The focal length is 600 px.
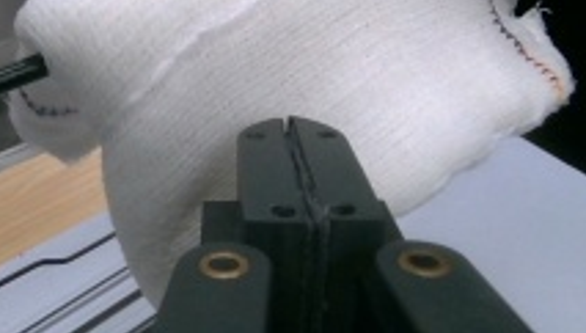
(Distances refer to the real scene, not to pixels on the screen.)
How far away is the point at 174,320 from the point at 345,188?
0.035 metres

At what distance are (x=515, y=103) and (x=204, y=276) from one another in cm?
11.9

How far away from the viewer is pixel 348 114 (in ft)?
0.431

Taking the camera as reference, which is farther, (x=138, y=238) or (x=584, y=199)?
(x=584, y=199)

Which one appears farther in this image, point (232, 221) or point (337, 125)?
point (337, 125)

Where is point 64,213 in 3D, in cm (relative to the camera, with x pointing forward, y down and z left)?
(41.8, 3.4, 16.6)

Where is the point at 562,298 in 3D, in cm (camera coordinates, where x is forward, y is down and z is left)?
(42.4, 8.7, -17.7)

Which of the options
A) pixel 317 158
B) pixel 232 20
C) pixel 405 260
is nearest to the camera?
pixel 405 260

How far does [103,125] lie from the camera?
0.399 ft

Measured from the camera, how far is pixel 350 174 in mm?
90

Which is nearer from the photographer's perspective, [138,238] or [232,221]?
[232,221]

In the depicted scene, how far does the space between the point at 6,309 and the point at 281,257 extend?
0.316m

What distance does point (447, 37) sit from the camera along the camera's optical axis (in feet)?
0.500

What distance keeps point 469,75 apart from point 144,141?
0.084 meters

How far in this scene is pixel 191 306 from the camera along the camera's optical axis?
2.45 inches

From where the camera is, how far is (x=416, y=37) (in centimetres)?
14.8

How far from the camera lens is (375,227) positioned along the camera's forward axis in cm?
8.0

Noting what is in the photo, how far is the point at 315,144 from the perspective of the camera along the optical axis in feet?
0.327

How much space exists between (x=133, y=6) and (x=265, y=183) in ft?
0.165

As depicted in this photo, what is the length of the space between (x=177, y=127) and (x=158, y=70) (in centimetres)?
1.3

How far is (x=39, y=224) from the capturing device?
406mm

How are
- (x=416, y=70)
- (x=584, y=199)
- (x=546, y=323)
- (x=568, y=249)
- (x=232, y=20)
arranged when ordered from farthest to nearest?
(x=584, y=199) > (x=568, y=249) > (x=546, y=323) > (x=416, y=70) > (x=232, y=20)

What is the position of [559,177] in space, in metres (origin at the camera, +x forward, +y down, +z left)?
(0.519, 0.008, -0.217)
